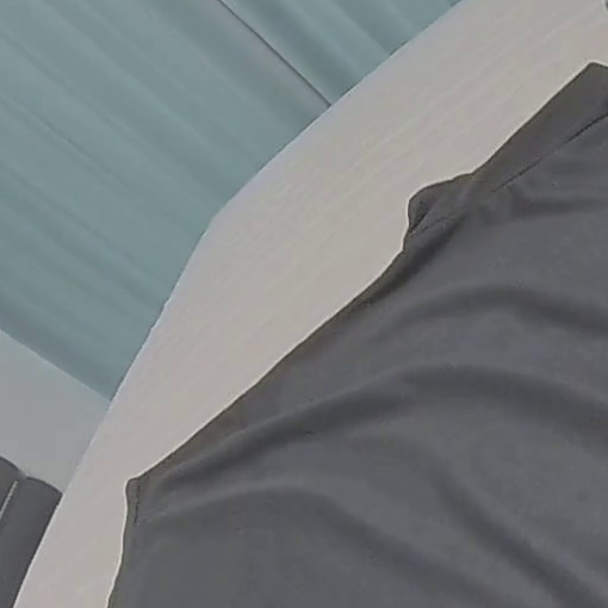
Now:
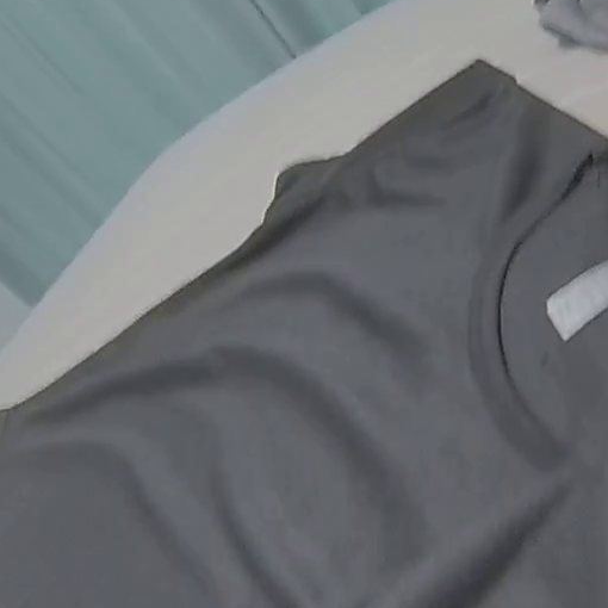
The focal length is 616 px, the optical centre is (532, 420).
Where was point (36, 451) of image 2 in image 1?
[190, 512]
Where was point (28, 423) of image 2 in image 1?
[167, 488]
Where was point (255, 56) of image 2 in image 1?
[292, 112]
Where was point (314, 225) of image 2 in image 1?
[459, 245]
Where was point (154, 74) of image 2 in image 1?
[191, 145]
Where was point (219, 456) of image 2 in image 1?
[447, 476]
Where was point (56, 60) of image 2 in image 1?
[92, 147]
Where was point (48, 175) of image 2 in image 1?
[100, 260]
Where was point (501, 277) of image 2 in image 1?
out of view
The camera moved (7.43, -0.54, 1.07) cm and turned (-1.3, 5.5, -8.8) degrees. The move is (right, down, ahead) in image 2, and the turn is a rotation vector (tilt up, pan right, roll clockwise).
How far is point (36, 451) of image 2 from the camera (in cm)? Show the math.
Match in image 1: (190, 512)
Lens distortion: too large to triangulate
Depth by eye ≈ 40.2 cm
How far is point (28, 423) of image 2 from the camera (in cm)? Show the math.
Match in image 1: (167, 488)
Lens distortion: too large to triangulate
Depth by eye ≈ 44.9 cm
